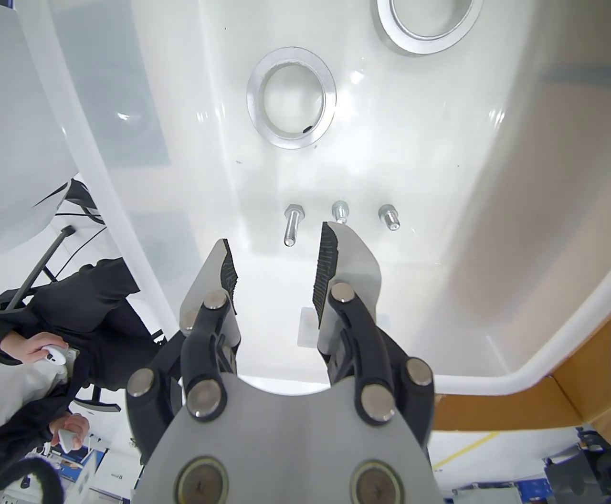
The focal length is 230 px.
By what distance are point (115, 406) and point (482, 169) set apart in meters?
1.384

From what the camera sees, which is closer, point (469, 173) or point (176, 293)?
point (176, 293)

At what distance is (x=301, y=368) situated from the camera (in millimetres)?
130

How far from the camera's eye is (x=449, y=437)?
2.313 meters

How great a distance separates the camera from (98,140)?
69 millimetres

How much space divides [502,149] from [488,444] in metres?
3.846

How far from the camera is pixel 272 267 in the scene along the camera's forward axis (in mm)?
216

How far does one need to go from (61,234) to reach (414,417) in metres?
1.541

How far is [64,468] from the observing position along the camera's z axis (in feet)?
10.786

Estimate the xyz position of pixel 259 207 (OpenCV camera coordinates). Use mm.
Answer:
(-29, -28, 182)

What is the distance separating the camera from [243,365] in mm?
131

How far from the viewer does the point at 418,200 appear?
0.160 meters

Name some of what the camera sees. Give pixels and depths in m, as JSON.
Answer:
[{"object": "tray floor", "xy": [429, 190], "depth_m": 0.155}]

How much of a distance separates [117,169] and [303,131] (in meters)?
0.101

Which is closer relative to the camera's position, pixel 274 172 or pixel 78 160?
pixel 78 160

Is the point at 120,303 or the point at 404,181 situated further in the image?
the point at 120,303

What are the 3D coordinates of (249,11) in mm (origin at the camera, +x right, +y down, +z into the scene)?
(-24, -122, 114)

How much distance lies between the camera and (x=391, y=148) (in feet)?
0.473
